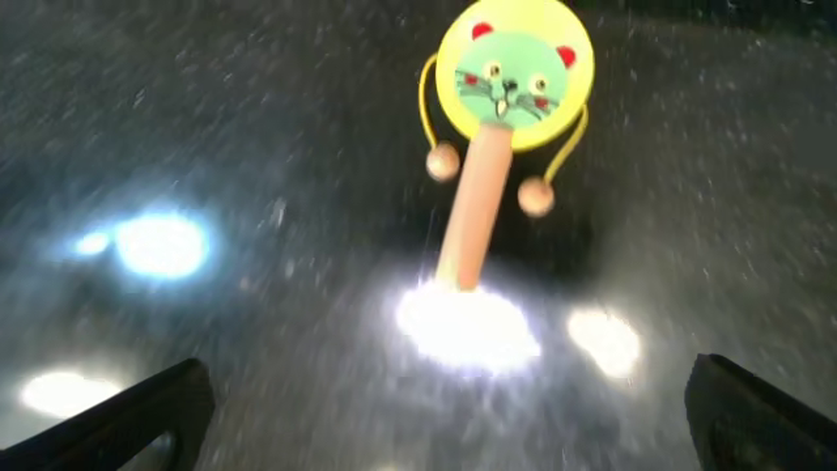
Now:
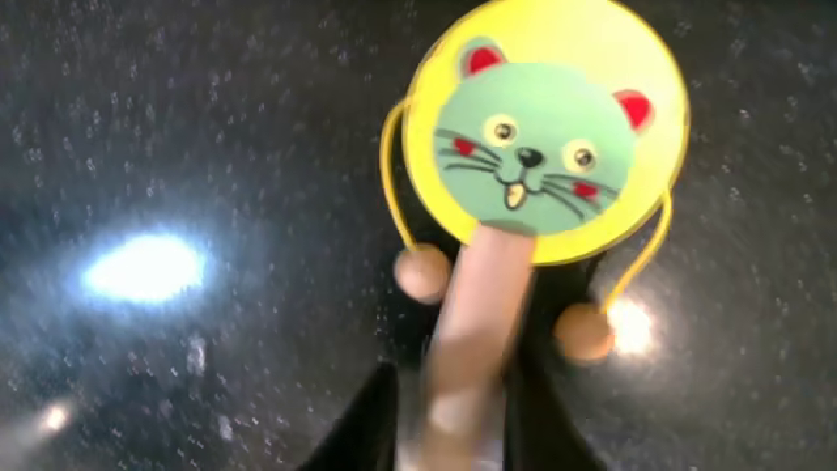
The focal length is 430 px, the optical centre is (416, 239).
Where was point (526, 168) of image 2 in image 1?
[507, 91]
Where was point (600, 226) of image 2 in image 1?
[549, 124]
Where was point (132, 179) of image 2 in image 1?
[254, 90]
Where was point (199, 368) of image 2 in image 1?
[278, 223]
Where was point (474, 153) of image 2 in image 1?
[477, 83]
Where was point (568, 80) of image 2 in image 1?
[533, 41]
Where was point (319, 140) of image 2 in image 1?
[382, 72]
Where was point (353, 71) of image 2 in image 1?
[408, 31]
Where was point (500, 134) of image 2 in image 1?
[492, 72]
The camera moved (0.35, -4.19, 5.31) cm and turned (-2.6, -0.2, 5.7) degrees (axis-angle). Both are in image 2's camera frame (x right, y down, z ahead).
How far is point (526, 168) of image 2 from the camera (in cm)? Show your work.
Same point in image 1: (507, 91)
Lens distortion: small
Corrected for the turn = (507, 91) rotated by (2.6, 0.2, -5.7) degrees = (494, 60)
Disparity in y = 60 - 168 = -108 px
Pixels from centre = 60 - 239 = -179 px
Depth = (focal length * move down - pixels from centre * move ahead) / disparity = (430 * (-4.19) - (-179) * 5.31) / (-108) = (-1801.7 - (-950.49)) / (-108) = -851.21 / (-108) = 7.9 cm
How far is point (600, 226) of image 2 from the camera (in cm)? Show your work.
Same point in image 1: (549, 124)
Lens distortion: small
Corrected for the turn = (549, 124) rotated by (2.6, 0.2, -5.7) degrees = (539, 90)
Disparity in y = 90 - 226 = -136 px
Pixels from centre = 90 - 239 = -149 px
Depth = (focal length * move down - pixels from centre * move ahead) / disparity = (430 * (-4.19) - (-149) * 5.31) / (-136) = (-1801.7 - (-791.19)) / (-136) = -1010.51 / (-136) = 7.4 cm
